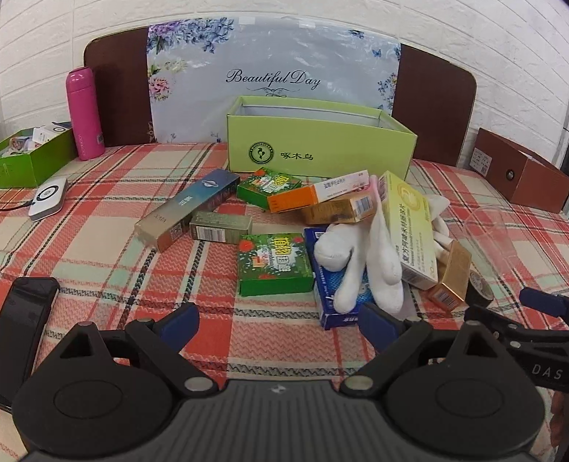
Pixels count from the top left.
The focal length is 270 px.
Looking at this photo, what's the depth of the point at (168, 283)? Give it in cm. approx. 22.3 cm
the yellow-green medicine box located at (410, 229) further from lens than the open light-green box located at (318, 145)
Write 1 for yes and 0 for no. 0
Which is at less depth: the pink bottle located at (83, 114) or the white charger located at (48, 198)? the white charger
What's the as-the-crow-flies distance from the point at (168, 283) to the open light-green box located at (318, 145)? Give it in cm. approx. 26.8 cm
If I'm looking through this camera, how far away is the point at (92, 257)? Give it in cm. approx. 23.3 cm
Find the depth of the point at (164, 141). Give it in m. approx. 0.507 m
